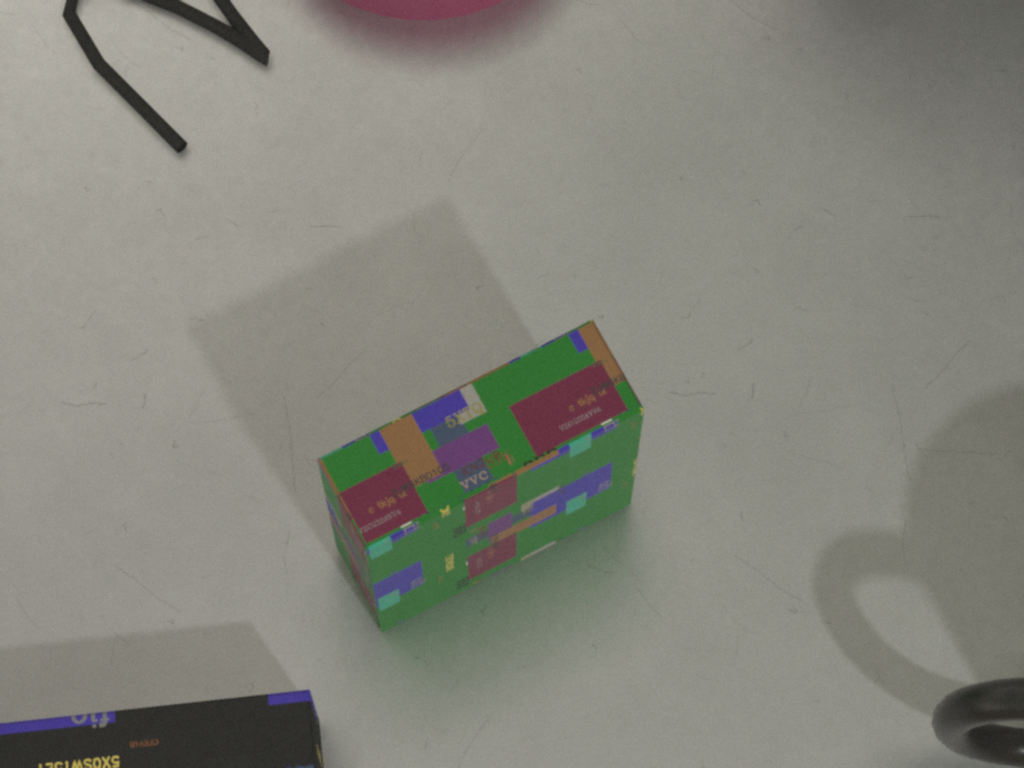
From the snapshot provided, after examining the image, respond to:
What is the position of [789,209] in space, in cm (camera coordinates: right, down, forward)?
(7.5, -4.7, 82.9)

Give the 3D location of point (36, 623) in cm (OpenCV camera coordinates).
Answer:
(-12.4, 6.2, 79.5)

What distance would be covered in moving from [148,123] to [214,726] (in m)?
0.181

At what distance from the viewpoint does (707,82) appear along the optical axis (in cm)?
84.1

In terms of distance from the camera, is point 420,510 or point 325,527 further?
point 325,527

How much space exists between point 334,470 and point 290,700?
0.217ft

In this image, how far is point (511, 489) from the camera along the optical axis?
72.7 centimetres

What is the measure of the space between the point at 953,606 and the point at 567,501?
4.32 inches

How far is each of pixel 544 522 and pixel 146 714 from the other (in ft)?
0.365

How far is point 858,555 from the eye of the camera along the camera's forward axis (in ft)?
2.626

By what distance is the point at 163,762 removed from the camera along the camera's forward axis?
0.743 metres

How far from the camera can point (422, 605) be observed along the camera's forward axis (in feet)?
2.587

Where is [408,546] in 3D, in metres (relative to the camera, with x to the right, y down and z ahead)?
(-0.025, 0.039, 0.726)

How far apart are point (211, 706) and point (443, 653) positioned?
0.073 metres

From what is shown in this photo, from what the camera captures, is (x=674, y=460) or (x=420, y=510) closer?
(x=420, y=510)

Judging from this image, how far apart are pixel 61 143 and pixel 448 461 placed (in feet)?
0.593

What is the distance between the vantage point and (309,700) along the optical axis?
748mm

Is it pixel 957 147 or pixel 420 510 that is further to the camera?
pixel 957 147

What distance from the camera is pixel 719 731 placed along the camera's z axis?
78.7cm

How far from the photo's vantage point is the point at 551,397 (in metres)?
0.722

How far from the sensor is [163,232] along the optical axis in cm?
82.7
